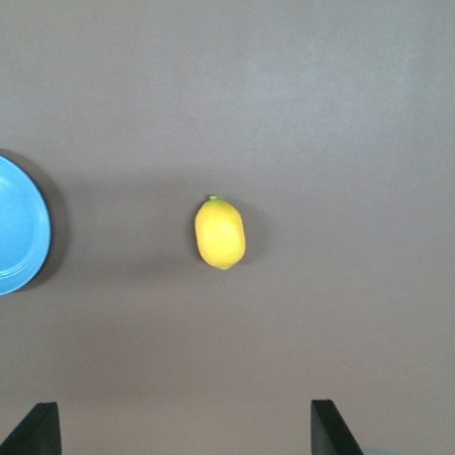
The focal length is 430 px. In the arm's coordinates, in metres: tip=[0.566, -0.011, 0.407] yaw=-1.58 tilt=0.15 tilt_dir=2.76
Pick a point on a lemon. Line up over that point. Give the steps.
Lemon: at (220, 237)
Spot straight below the gripper: (218, 225)
Gap right in the picture ≈ 0.002 m
Gap up in the picture ≈ -0.015 m
Picture right, in the arm's axes = (cos(yaw), sin(yaw)) = (cos(-1.58), sin(-1.58)) = (-0.009, -1.000)
Picture up, in the arm's axes = (-sin(yaw), cos(yaw)) = (1.000, -0.009)
Move = gap right × picture right + gap up × picture up = 0.002 × (-0.009, -1.000) + (-0.015) × (1.000, -0.009) = (-0.015, -0.002) m
Goal = tip + move = (0.566, -0.011) + (-0.015, -0.002) = (0.551, -0.013) m
Length of the move = √((-0.015)² + (-0.002)²) = 0.015 m
Lined up before the move (within 0.02 m)? 0.015 < 0.02, so yes
